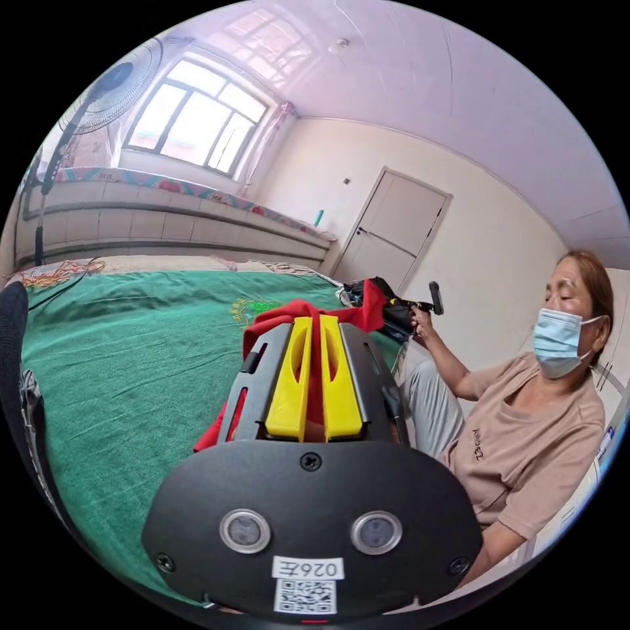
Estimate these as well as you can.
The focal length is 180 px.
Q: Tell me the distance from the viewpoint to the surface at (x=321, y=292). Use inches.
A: about 44.5 in
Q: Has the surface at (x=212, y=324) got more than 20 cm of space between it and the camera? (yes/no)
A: yes
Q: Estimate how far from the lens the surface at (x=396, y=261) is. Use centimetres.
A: about 257.2 cm
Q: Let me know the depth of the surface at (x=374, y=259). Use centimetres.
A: about 271.0 cm
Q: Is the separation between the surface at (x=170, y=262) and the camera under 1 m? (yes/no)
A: yes
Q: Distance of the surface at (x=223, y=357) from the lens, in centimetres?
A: about 37.7 cm
